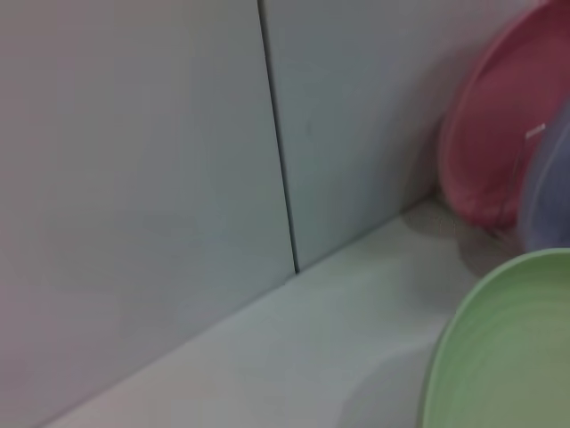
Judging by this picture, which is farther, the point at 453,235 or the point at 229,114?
the point at 453,235

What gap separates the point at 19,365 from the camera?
37.2cm

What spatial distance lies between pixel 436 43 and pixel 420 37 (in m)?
0.02

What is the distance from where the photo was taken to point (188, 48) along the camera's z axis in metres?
0.33

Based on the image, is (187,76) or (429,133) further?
(429,133)

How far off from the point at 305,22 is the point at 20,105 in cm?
18.5

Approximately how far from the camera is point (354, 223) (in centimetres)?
51.1

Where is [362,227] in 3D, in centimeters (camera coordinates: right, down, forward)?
(8.0, 1.1, 52.1)

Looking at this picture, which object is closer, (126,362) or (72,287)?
(72,287)

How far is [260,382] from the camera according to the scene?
0.42 m

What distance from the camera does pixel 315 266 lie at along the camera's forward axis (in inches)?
19.85

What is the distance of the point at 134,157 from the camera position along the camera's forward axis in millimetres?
343

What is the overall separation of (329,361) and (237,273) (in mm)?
103

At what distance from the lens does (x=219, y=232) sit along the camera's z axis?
1.371 ft

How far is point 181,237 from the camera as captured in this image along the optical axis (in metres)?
0.40

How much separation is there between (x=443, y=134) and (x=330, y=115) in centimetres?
9.0

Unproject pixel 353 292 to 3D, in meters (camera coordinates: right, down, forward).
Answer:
(0.065, 0.066, 0.476)

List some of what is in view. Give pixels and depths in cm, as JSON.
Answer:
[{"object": "white panelled wall", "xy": [177, 134], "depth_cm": 35.2}, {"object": "pink plate", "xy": [499, 134], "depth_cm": 48.1}]
